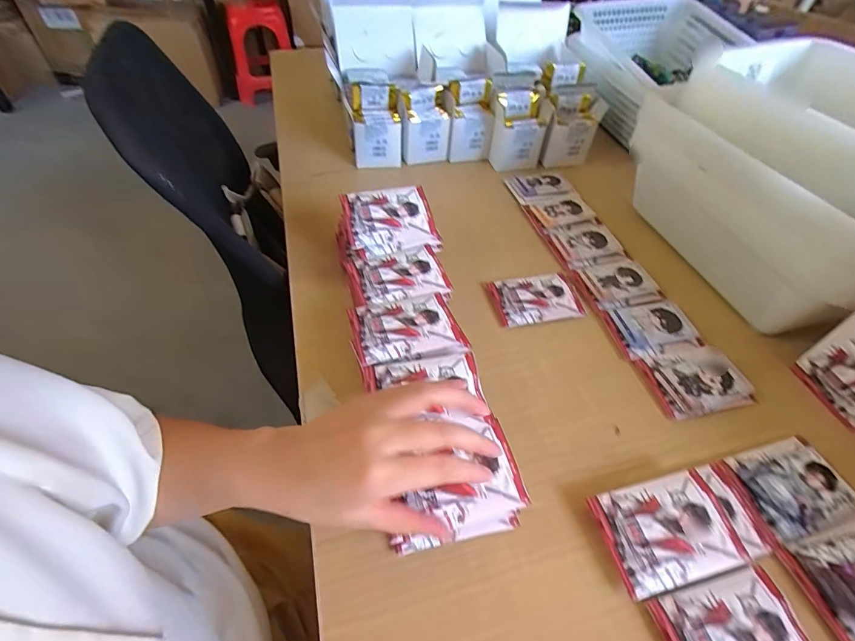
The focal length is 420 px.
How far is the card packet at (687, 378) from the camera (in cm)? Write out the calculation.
Edge pixels: (634, 362), (753, 400)
Physical span: about 13.2 cm
Span in the image = sqrt((753 - 634)^2 + (400 - 362)^2) = 125 px
Distance from the camera = focal length * physical span / span in the image = 420 * 13.2 / 125 = 44.4 cm
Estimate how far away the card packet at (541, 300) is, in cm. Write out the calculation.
Edge pixels: (492, 305), (576, 292)
Physical span: about 10.4 cm
Span in the image = sqrt((576 - 492)^2 + (305 - 292)^2) = 85 px
Distance from the camera = focal length * physical span / span in the image = 420 * 10.4 / 85 = 51.4 cm
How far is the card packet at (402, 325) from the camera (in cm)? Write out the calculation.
Edge pixels: (353, 341), (456, 322)
Physical span: about 10.5 cm
Span in the image = sqrt((456 - 353)^2 + (341 - 322)^2) = 105 px
Distance from the camera = focal length * physical span / span in the image = 420 * 10.5 / 105 = 42.0 cm
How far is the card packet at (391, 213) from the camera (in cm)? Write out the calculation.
Edge pixels: (343, 217), (433, 217)
Physical span: about 10.6 cm
Span in the image = 433 - 343 = 90 px
Distance from the camera = focal length * physical span / span in the image = 420 * 10.6 / 90 = 49.5 cm
